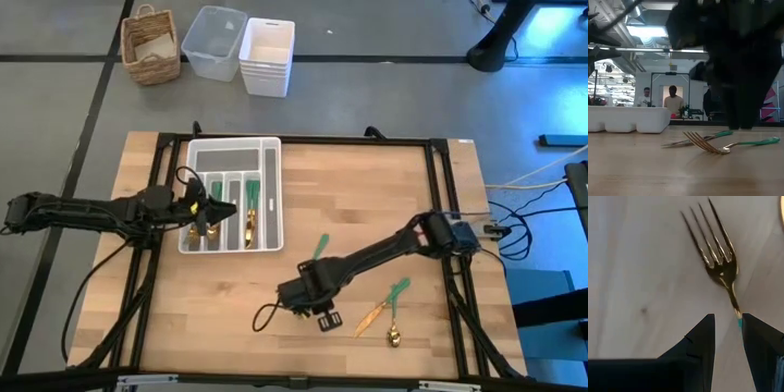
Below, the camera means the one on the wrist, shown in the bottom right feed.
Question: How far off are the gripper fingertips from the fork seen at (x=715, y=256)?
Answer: 4.5cm

